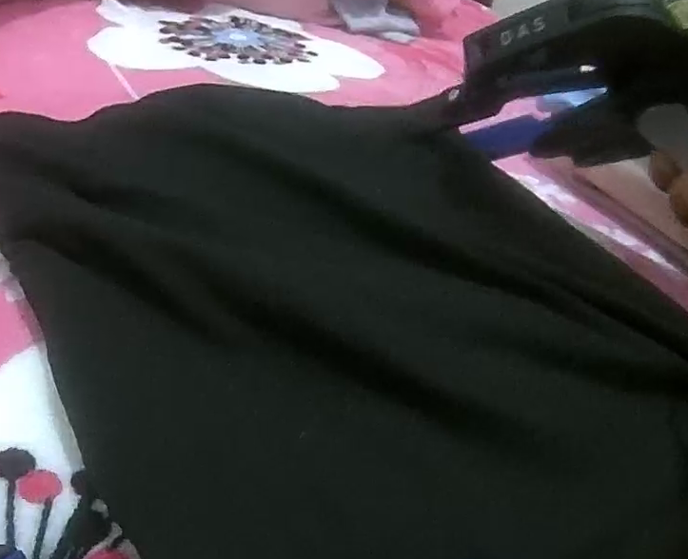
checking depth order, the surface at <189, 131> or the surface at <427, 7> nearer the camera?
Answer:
surface at <189, 131>
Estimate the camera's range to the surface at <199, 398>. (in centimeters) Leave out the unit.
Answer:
17.5
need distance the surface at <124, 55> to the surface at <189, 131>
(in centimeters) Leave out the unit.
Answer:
24.0
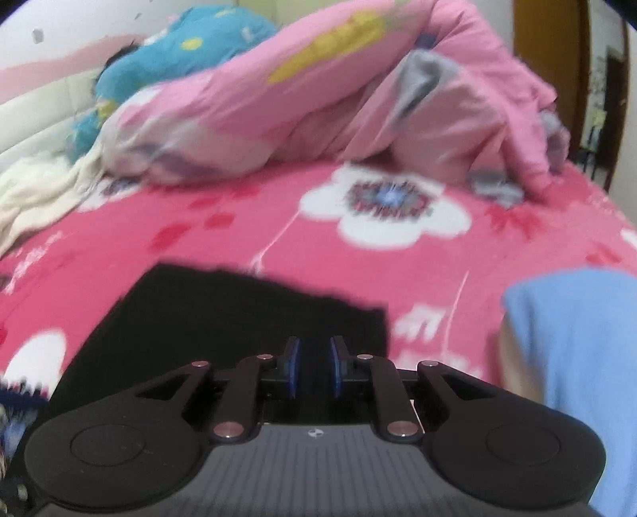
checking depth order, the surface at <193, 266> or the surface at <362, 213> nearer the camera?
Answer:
surface at <193, 266>
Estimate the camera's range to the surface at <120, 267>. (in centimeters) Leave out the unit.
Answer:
31.7
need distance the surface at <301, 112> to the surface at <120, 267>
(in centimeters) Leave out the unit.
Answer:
36.2
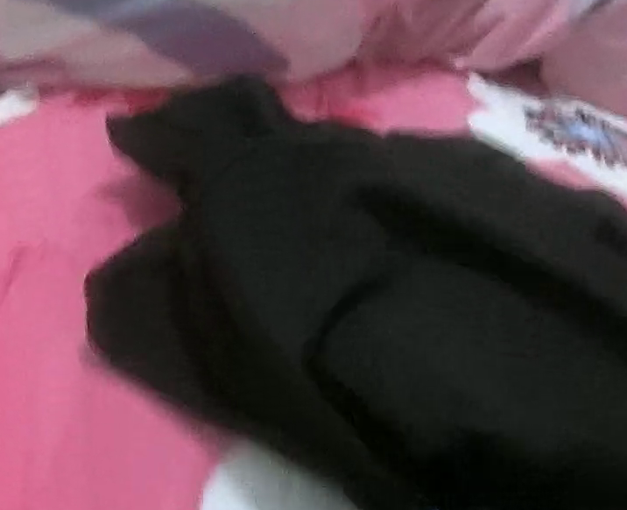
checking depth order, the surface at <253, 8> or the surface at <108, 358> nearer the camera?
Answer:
surface at <108, 358>
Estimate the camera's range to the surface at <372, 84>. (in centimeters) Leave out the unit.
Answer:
59.9
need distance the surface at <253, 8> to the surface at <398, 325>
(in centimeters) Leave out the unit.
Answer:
36.6
